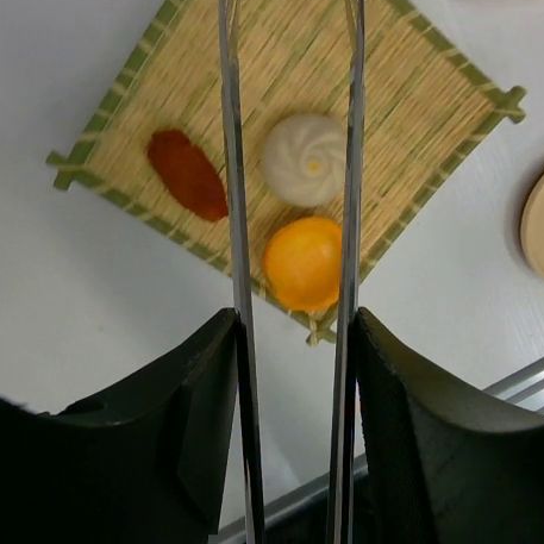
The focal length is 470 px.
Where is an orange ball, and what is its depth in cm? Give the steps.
Pixel: (302, 263)
Edges: (302, 218), (302, 311)
Apparent size = 311 − 218 = 93 px
Real size ≈ 6.3 cm
Distance = focal length × real size ÷ apparent size = 470 × 6.3 ÷ 93 = 31.8 cm
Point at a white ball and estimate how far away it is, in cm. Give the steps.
Pixel: (306, 158)
Edges: (303, 113), (303, 207)
Apparent size = 207 − 113 = 94 px
Real size ≈ 5.8 cm
Distance = focal length × real size ÷ apparent size = 470 × 5.8 ÷ 94 = 29.0 cm
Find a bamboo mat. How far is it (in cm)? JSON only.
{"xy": [414, 85], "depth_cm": 30.5}
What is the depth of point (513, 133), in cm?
33.3
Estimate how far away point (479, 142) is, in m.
0.312
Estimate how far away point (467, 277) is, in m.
0.369
